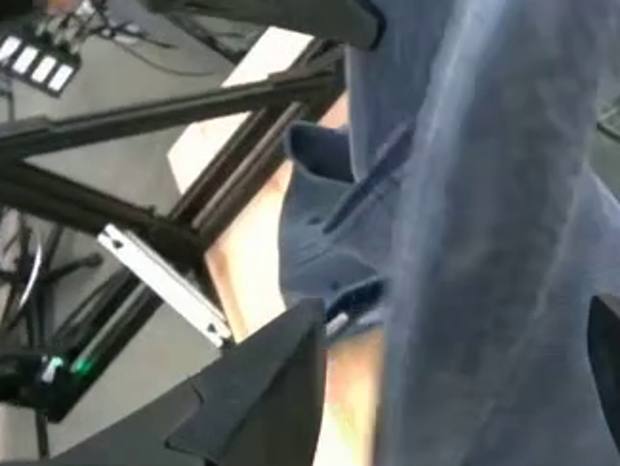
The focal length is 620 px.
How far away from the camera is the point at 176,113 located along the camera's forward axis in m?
0.569

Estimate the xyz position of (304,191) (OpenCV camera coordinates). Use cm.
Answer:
(-0.3, -3.6, 54.6)

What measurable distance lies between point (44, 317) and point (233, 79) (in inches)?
94.02

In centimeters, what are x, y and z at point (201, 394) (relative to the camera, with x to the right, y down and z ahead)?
(-1.2, 1.9, 7.5)

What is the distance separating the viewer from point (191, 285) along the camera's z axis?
68.0cm

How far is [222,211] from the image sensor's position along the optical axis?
26.32 inches

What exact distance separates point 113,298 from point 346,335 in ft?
1.205

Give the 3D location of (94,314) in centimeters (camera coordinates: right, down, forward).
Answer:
(-24.6, 9.5, 77.6)

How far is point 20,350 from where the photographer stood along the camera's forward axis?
71.6 cm

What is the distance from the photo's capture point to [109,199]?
0.615 metres

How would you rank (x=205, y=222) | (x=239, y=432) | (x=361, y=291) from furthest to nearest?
(x=205, y=222) > (x=361, y=291) > (x=239, y=432)

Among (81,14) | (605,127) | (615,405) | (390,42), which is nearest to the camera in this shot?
(615,405)

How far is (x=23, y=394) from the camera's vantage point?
733 mm

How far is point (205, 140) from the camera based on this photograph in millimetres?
742

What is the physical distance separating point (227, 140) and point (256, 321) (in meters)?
0.220

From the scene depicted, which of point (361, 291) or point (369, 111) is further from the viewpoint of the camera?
point (361, 291)

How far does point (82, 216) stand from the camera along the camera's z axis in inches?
23.82

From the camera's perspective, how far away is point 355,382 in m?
0.483

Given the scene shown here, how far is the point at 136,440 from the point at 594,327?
72 millimetres

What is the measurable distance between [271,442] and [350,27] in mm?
147

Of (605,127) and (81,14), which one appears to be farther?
(81,14)

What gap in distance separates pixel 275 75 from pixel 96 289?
368mm

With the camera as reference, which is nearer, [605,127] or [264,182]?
[605,127]
